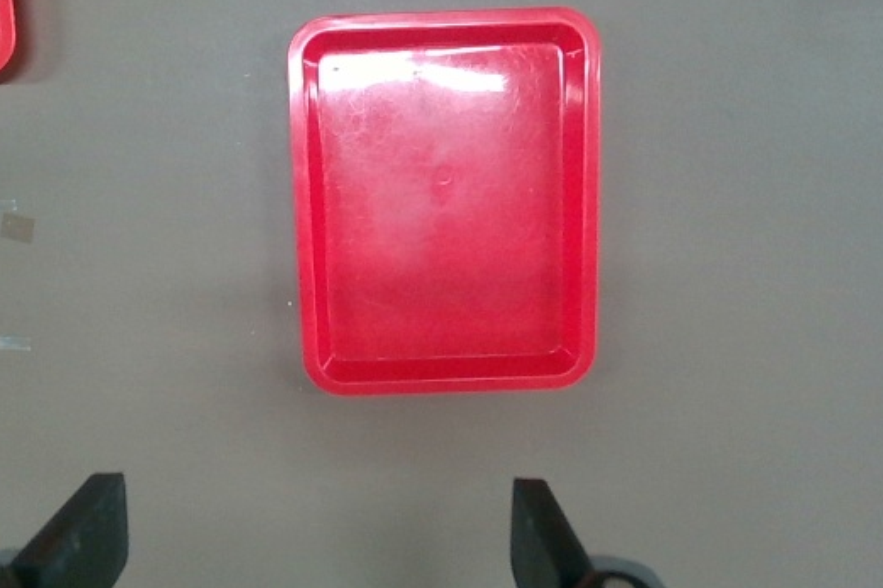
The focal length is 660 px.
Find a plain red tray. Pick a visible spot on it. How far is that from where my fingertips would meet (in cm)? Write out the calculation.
Where the fingertips would meet: pixel (325, 492), depth ≈ 16.4 cm
Plain red tray: pixel (300, 219), depth ≈ 57.4 cm
Forward = object depth - fingertip depth = 57.4 - 16.4 = 41.0 cm
Right of the fingertips ≈ -4.8 cm
Down from the fingertips ≈ -8.9 cm
Total distance = sqrt(forward^2 + right^2 + down^2) = sqrt(41.0^2 + (-4.8)^2 + (-8.9)^2) = 42.2 cm
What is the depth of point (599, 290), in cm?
61.1
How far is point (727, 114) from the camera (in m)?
0.585
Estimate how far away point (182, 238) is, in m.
0.611
